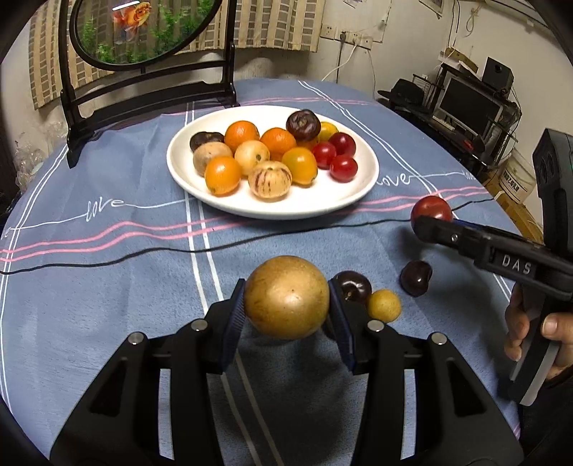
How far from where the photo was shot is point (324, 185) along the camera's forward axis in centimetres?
24.3

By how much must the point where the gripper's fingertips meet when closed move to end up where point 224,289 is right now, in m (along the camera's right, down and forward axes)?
(-0.045, 0.010, 0.022)

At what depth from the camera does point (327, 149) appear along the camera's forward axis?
0.249m

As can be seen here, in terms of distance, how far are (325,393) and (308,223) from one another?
147 millimetres

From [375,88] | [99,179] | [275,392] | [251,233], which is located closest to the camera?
[275,392]

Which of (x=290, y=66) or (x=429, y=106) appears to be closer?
(x=290, y=66)

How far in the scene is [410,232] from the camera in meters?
0.216

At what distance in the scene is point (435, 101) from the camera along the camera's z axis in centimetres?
108.2

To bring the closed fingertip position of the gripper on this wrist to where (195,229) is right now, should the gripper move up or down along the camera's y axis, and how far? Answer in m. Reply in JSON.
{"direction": "up", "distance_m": 0.033}

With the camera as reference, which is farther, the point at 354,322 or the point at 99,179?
the point at 99,179

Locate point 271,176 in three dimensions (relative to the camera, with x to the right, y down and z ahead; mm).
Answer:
(-13, -45, 193)

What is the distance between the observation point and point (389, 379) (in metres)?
0.047

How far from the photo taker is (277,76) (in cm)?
92.7

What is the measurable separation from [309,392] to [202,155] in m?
0.232

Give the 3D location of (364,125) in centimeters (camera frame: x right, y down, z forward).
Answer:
(15.2, -19.7, 37.6)

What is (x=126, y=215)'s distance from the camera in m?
0.174

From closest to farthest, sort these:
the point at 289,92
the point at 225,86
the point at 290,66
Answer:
1. the point at 225,86
2. the point at 289,92
3. the point at 290,66

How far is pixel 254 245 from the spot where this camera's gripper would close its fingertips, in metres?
0.062

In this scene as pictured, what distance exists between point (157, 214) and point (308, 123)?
19.4 centimetres

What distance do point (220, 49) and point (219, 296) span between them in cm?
106.4

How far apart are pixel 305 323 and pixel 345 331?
25 millimetres

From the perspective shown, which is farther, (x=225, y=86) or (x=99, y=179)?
(x=225, y=86)

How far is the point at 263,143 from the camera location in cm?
22.3

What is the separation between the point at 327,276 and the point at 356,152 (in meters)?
0.188

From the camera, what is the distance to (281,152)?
23.5cm

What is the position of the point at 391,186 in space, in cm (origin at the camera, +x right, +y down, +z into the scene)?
(13.9, -5.4, 26.6)

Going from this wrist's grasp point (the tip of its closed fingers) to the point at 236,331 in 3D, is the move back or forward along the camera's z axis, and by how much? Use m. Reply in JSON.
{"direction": "back", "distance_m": 0.046}
